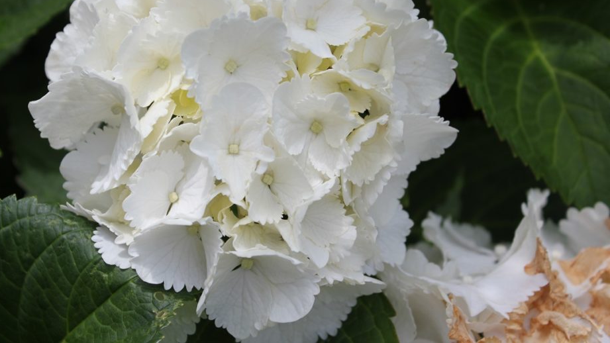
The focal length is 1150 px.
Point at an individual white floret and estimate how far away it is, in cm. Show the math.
Location: (234, 137)
Edges: (232, 200), (240, 83)
Apparent size = √((240 − 232)² + (200 − 83)²) = 117 px
Physical size ≈ 4.3 cm
Distance from the camera = focal length × physical size / apparent size = 1150 × 4.3 / 117 = 42.3 cm
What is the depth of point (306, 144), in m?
0.426
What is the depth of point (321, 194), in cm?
41.9
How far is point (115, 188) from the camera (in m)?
0.437
